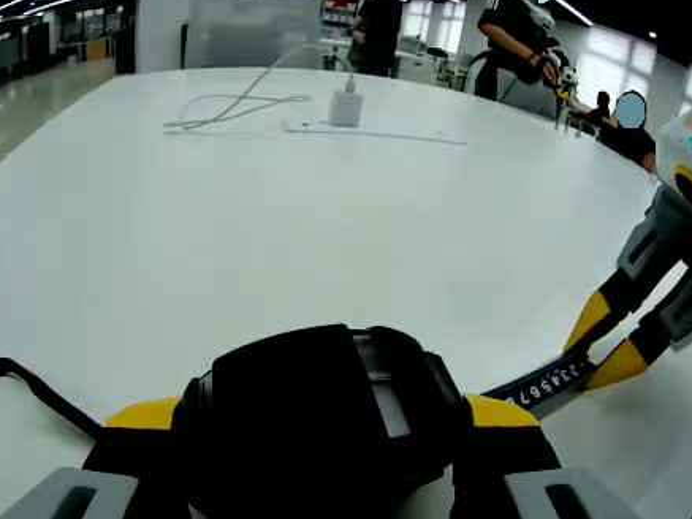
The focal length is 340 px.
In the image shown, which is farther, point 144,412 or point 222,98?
point 222,98

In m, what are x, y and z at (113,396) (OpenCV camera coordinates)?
(-0.113, 0.069, 0.125)

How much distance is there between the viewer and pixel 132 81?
0.66m

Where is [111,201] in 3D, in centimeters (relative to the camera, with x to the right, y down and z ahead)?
(-21.0, -5.1, 24.5)

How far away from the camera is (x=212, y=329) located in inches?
6.76

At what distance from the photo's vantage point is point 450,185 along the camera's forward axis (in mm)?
373

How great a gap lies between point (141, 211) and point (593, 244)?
49.0 cm

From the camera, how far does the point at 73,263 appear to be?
0.595 feet

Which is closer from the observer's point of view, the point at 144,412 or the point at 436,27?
the point at 144,412

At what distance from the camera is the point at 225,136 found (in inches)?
15.24

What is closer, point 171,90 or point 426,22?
point 171,90

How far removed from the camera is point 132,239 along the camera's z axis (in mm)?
213

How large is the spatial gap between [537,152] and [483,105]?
45.4 cm

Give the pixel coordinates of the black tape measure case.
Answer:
(309, 434)

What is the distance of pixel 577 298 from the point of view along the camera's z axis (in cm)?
24.8

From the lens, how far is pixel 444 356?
185mm

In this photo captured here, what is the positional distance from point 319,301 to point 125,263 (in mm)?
136

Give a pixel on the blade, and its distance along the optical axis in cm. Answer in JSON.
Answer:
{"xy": [540, 385], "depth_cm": 15.7}

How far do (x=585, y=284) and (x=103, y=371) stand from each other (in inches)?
15.14
